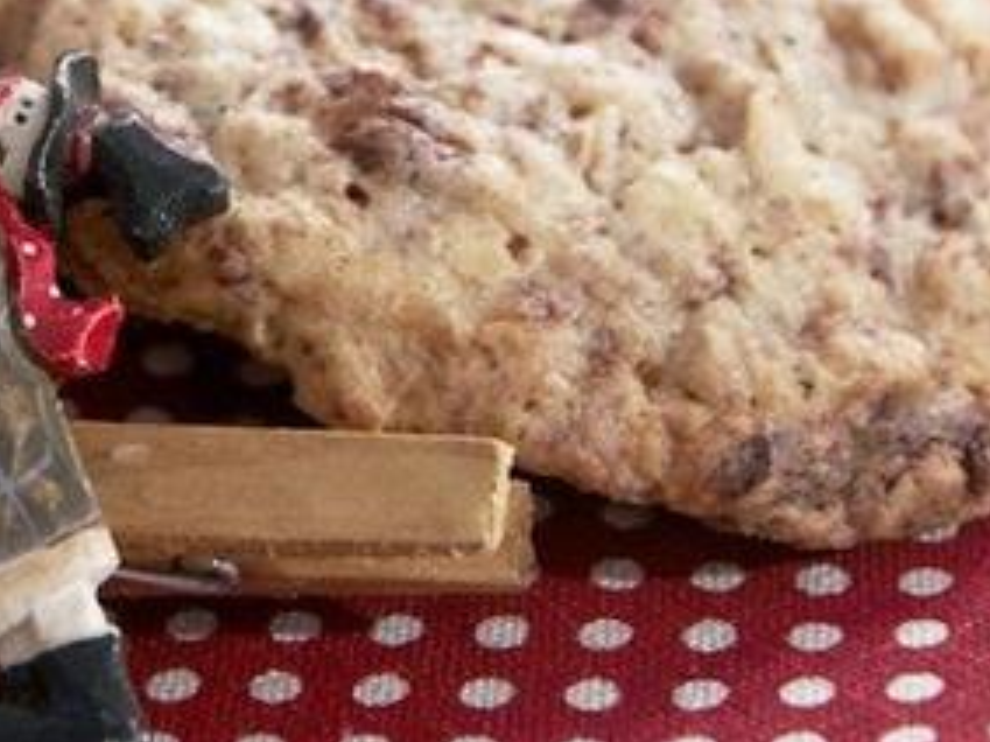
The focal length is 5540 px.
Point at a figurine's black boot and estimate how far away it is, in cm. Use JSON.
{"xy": [33, 726], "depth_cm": 34.6}
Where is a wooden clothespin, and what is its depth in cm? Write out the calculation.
Pixel: (309, 509)
Opposite edges: (99, 495), (529, 523)
Size in the image = √((529 - 99)² + (523 - 495)²) = 431 px
Physical size ≈ 2.8 cm
Distance from the camera = focal length × physical size / size in the image = 5540 × 2.8 / 431 = 36.0 cm
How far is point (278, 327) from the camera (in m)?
0.362
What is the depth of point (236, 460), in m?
0.363
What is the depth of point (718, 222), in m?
0.370
